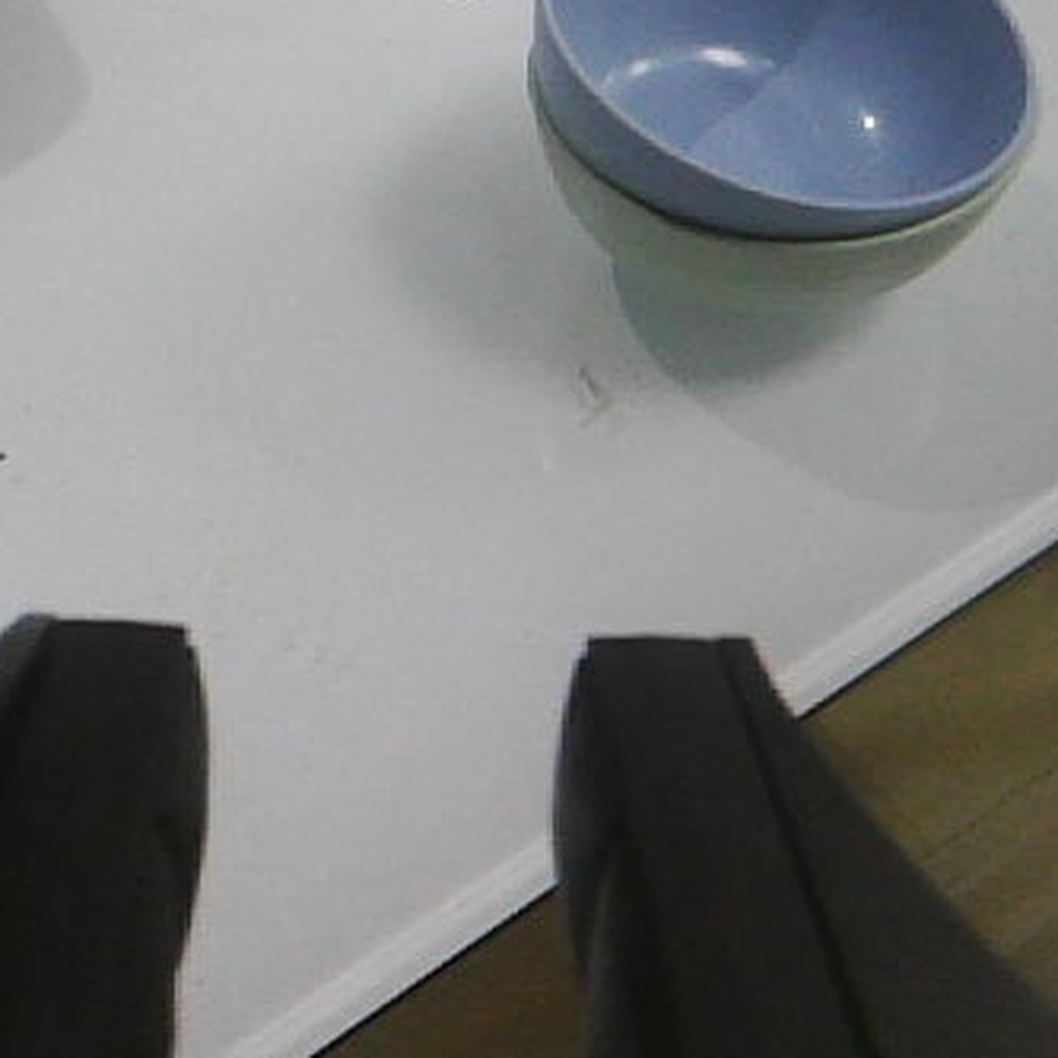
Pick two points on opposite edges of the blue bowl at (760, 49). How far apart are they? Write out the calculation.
Physical size ≈ 13.5 cm
Edge pixels: (533, 32), (1030, 73)
Size in pixels = √((1030 − 533)² + (73 − 32)²) = 499 px
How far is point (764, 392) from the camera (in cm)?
42.4
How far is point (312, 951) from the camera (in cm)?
33.6
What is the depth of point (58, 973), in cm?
8.0
